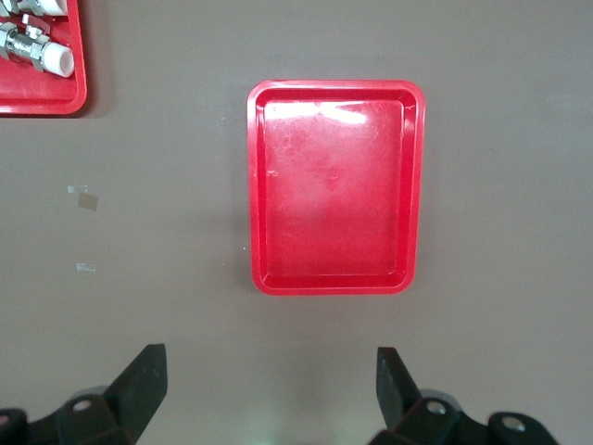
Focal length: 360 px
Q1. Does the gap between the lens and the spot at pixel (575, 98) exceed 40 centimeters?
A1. Yes.

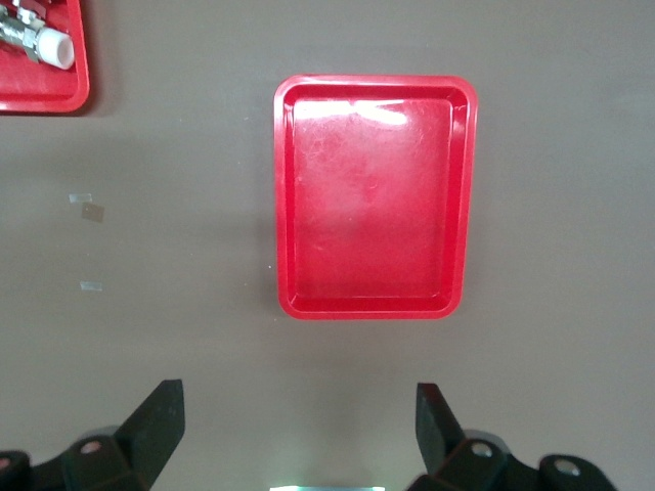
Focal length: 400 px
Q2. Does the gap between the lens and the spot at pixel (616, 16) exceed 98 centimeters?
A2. No.

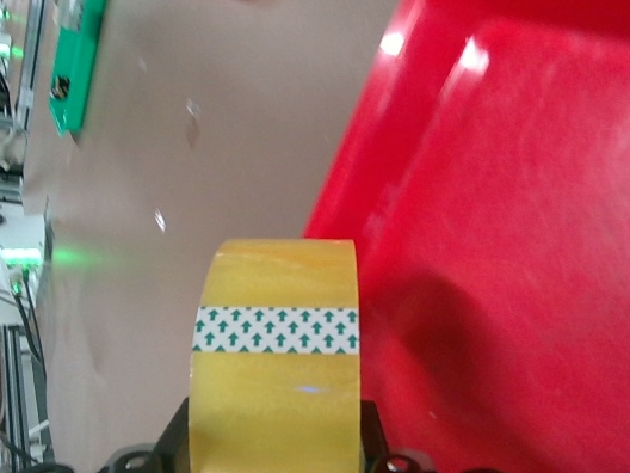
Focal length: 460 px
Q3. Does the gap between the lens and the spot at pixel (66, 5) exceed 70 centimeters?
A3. Yes.

